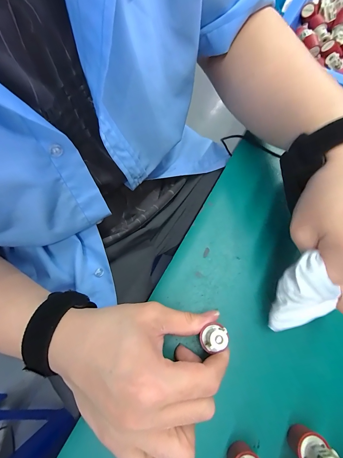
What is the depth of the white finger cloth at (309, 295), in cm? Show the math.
Opposite edges: (269, 327), (338, 286)
True size ≈ 6.3 cm
Apparent size = √((338 − 269)² + (327 − 286)²) = 80 px
Focal length ≈ 230 px
Depth = focal length × true size ÷ apparent size = 230 × 6.3 ÷ 80 = 18.1 cm
